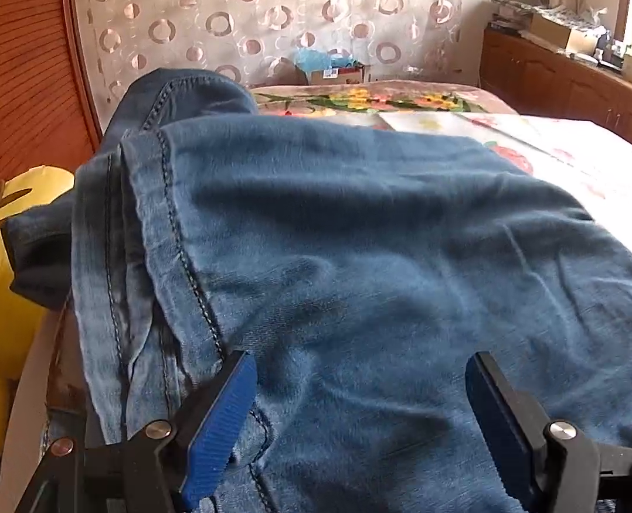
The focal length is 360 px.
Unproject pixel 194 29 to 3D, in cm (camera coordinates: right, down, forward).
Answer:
(-68.0, -119.3, 157.0)

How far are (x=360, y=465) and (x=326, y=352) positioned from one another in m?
0.04

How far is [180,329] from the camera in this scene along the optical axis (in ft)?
0.35

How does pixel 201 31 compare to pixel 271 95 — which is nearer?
pixel 271 95

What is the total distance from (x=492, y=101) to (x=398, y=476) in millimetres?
1530

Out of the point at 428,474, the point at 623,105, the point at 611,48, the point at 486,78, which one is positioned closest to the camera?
the point at 428,474

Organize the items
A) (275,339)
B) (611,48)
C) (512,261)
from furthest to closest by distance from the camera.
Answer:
(611,48), (512,261), (275,339)

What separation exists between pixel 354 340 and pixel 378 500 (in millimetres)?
50

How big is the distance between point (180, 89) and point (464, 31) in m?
2.12

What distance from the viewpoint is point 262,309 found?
0.12m

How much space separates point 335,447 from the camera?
92 mm

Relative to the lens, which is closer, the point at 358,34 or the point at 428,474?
the point at 428,474

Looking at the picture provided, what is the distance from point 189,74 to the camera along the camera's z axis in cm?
31.5

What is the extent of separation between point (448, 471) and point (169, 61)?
2109 millimetres

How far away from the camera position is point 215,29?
1.59 meters

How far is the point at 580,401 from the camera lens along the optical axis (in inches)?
3.59

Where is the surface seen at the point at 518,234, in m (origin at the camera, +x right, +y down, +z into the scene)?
(0.088, -0.010, 0.140)

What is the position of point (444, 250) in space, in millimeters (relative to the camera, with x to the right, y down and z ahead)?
(51, -3, 139)

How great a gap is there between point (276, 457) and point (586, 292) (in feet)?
0.43

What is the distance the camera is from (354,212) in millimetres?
141

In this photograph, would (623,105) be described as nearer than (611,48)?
Yes

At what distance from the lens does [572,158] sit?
0.32 meters

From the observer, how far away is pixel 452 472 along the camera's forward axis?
8.5 centimetres
